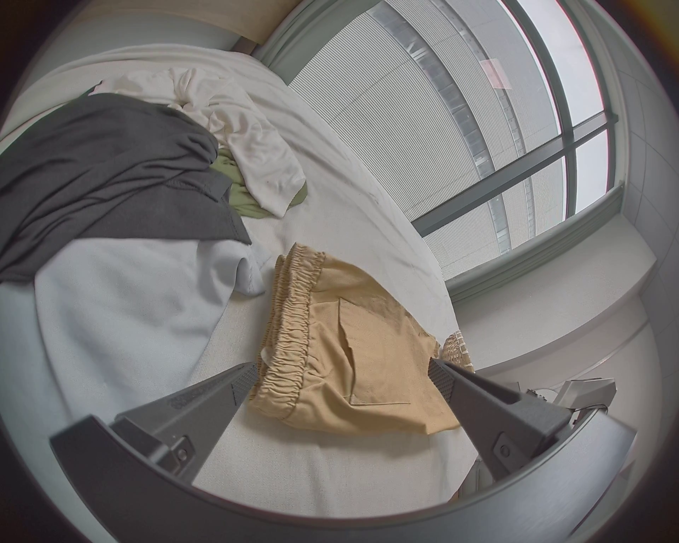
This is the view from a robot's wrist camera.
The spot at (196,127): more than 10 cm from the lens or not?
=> Yes
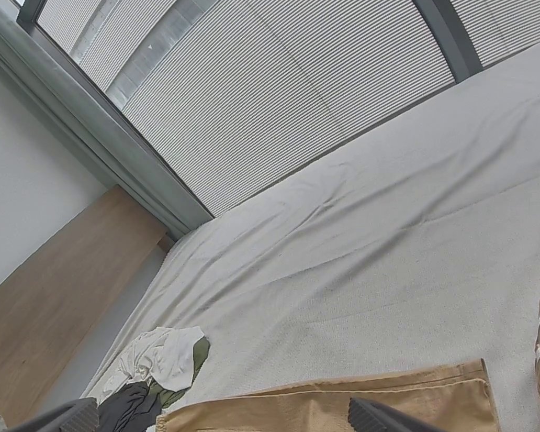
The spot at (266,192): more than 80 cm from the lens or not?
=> Yes
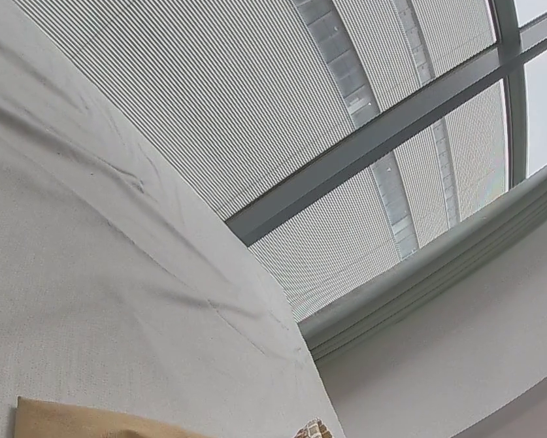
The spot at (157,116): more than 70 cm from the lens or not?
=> Yes
